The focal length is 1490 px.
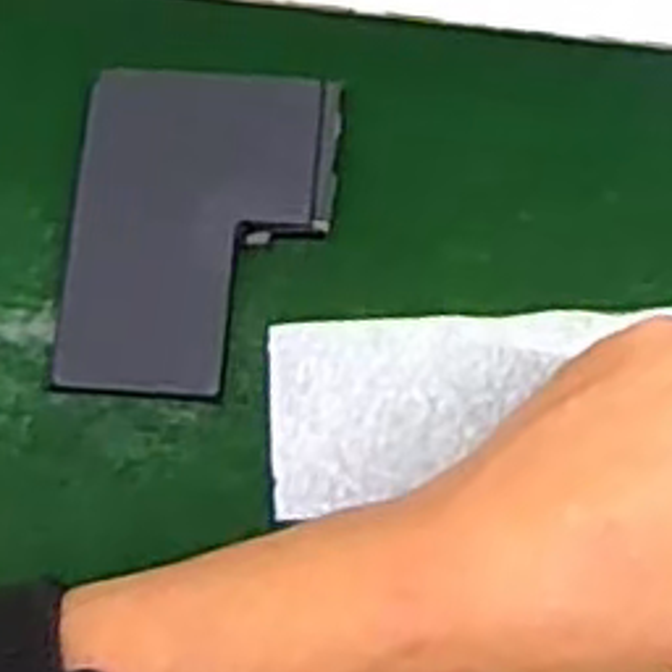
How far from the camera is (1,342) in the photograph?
37.6 centimetres

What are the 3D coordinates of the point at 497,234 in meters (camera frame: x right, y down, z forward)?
(0.042, -0.026, 0.384)

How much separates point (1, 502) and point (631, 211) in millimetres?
175

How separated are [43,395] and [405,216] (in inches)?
4.04

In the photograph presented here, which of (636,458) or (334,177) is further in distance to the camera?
(334,177)

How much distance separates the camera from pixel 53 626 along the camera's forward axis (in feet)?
0.977

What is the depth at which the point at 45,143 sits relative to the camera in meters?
0.391

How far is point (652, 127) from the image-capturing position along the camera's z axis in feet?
1.300

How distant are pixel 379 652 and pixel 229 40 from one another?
184 mm

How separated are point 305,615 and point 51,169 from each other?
0.508ft

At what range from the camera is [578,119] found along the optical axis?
15.63 inches

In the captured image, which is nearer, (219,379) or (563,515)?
(563,515)

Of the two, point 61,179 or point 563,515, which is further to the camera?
point 61,179

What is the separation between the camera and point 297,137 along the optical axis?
388 millimetres

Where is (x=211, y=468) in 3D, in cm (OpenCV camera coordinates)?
(-3.0, 3.2, 36.3)

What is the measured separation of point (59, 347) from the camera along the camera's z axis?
1.223 feet

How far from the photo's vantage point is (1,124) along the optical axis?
39.4cm

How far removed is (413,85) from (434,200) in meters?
0.034

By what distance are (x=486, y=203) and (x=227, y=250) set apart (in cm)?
6.9

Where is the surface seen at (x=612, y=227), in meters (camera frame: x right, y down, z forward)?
(0.071, -0.028, 0.385)

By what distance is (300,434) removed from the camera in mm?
367
